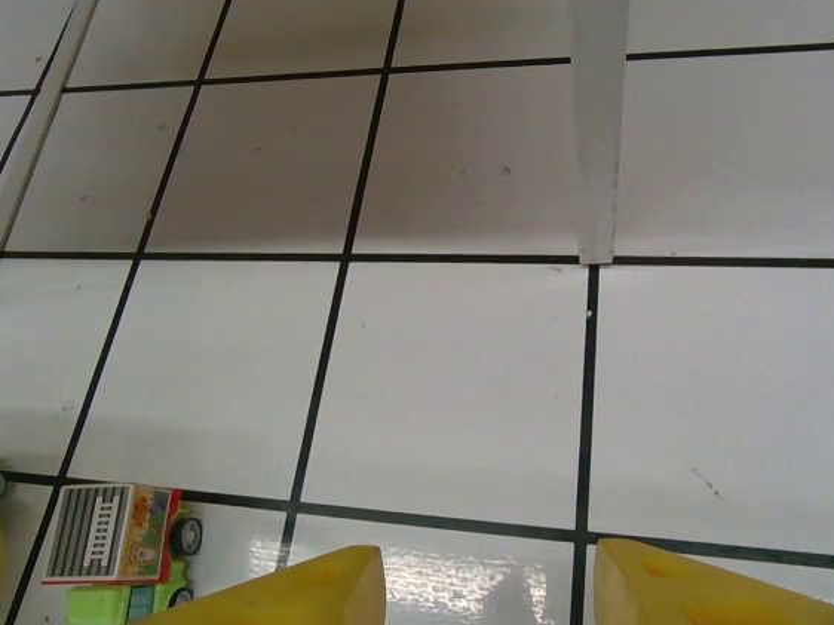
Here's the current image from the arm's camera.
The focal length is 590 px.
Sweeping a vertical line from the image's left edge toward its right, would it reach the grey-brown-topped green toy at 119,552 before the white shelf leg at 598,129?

Yes.

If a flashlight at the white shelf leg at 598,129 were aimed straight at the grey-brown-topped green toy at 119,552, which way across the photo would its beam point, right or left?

Left.

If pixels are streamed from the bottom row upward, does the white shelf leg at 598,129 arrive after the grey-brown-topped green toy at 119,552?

Yes.

